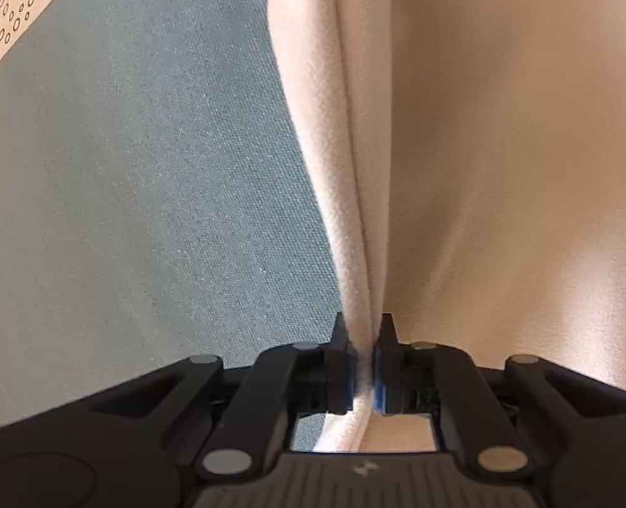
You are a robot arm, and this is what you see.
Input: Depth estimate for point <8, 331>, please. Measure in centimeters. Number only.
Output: 29.8
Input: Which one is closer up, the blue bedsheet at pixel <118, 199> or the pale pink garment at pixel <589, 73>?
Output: pale pink garment
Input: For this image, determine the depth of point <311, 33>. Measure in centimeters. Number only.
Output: 10.6
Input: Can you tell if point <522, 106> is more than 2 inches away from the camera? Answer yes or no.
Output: yes
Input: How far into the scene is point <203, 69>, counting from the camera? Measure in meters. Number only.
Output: 0.193
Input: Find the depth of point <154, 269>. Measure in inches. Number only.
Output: 8.6
